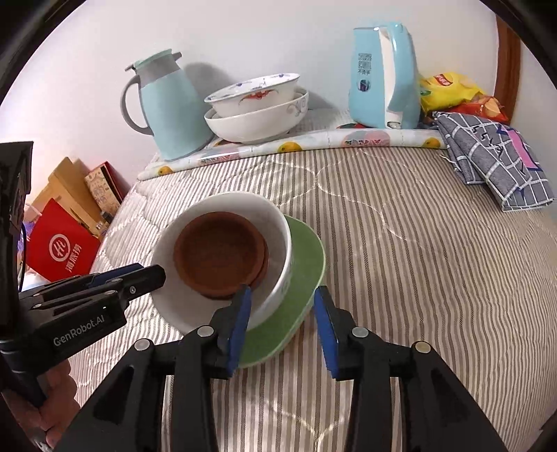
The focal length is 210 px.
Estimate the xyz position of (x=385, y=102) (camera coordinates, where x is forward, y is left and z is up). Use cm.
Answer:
(27.0, -16.9, 22.1)

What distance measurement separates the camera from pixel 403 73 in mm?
190

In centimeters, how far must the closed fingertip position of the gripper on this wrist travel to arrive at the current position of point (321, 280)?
3.8

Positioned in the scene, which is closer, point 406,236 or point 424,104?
point 406,236

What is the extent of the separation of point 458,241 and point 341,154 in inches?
8.36

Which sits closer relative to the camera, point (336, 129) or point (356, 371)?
point (356, 371)

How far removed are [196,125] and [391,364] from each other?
0.468 meters

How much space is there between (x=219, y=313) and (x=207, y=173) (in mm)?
306

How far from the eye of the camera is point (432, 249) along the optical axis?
0.631 feet

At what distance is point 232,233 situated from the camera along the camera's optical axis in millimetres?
174

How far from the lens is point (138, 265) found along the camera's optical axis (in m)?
0.160

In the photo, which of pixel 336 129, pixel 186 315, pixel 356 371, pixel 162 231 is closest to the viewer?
pixel 356 371

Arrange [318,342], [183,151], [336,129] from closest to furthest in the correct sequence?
[318,342] < [336,129] < [183,151]

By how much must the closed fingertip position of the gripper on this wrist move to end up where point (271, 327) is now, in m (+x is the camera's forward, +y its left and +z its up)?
(0.017, 0.010, -0.029)

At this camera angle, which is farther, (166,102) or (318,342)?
(166,102)

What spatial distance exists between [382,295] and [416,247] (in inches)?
2.73

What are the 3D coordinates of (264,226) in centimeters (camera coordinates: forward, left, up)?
(17.2, 1.5, 0.8)

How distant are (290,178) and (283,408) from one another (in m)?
0.275

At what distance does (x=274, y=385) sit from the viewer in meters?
0.150

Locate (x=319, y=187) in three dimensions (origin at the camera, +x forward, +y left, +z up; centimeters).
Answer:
(27.5, -4.8, 6.5)

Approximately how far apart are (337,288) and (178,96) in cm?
42.2

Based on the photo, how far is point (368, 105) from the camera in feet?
0.988

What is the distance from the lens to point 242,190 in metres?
0.297

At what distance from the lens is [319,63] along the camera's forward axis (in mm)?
345

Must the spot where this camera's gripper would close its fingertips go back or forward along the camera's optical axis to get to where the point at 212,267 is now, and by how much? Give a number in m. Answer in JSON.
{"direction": "forward", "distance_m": 0.033}

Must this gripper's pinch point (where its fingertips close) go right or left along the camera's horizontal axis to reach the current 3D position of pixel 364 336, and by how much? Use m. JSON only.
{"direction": "right", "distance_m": 0.031}

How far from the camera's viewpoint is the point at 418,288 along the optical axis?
0.175 meters
